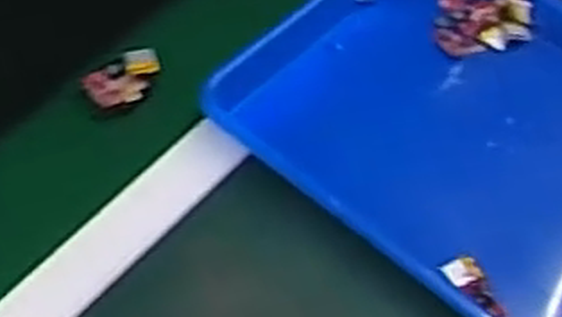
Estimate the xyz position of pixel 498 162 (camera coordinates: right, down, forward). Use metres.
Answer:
(0.142, 0.002, 0.665)

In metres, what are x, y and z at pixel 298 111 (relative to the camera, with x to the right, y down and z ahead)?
(0.011, -0.030, 0.674)

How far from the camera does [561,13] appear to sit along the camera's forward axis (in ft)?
2.333

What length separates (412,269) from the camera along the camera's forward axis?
0.595 m

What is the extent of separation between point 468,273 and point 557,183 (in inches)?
4.13

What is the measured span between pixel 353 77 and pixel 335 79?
0.012m

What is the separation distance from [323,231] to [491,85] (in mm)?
178

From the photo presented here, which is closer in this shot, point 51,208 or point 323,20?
point 51,208

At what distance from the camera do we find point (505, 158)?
666 mm

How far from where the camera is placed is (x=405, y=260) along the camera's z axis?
1.970 feet

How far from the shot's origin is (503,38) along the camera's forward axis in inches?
28.70

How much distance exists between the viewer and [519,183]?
2.172 ft

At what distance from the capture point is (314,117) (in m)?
0.673

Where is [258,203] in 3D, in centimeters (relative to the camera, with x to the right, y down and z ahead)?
(-1.3, 2.7, 62.5)

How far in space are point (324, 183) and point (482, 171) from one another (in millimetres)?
111

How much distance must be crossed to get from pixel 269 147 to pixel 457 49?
0.171 m

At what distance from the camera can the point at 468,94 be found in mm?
704

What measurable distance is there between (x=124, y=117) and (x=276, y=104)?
104 millimetres

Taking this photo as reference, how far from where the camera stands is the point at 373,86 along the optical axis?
2.291 feet
